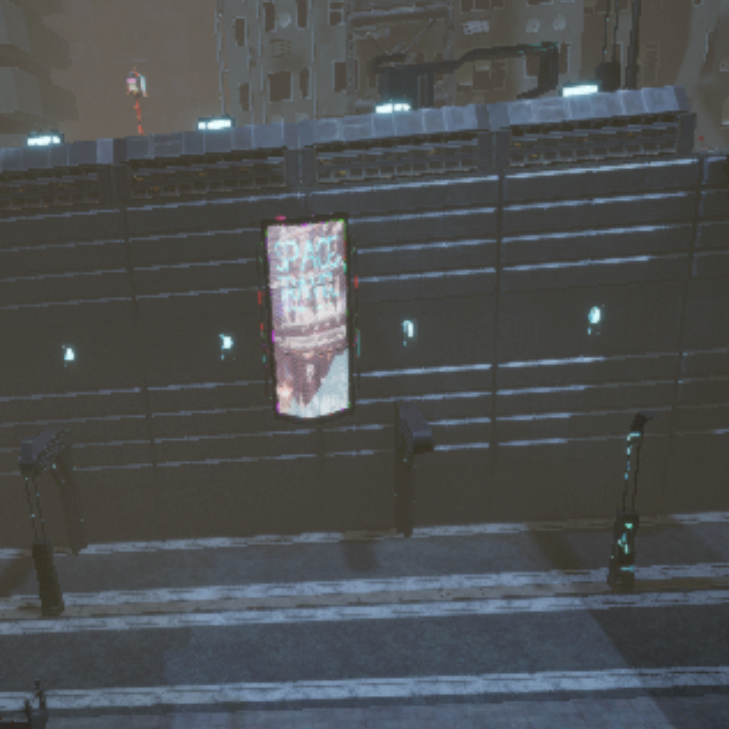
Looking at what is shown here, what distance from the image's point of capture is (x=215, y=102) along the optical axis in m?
66.2

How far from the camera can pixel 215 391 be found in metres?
25.1

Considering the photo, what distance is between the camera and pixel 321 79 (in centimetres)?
3644

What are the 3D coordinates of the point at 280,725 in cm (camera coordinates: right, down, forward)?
(-203, 868, 1684)

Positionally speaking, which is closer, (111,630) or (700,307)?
(111,630)

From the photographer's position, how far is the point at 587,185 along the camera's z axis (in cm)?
2512

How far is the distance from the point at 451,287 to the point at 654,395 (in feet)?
26.1

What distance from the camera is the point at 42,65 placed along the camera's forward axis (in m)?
43.8

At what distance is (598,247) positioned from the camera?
25610 millimetres

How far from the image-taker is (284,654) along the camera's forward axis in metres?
19.6

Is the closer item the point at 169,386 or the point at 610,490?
the point at 169,386

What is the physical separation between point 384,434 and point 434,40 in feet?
63.8

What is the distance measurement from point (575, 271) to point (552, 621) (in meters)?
11.1

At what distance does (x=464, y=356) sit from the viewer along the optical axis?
26.1m

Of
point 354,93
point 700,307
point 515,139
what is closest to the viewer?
point 515,139

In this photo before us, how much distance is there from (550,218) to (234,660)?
16.7 meters

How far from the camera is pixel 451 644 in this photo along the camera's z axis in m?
20.2

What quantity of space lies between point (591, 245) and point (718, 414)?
24.5 feet

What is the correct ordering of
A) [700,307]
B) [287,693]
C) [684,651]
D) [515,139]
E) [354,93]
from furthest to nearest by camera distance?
1. [354,93]
2. [700,307]
3. [515,139]
4. [684,651]
5. [287,693]

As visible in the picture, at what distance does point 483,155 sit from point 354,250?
485cm

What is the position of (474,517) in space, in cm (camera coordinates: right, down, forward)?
(380, 570, 2758)

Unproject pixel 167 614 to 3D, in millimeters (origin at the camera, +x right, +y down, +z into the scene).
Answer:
(-6103, 7750, 21454)

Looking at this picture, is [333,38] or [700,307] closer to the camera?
[700,307]
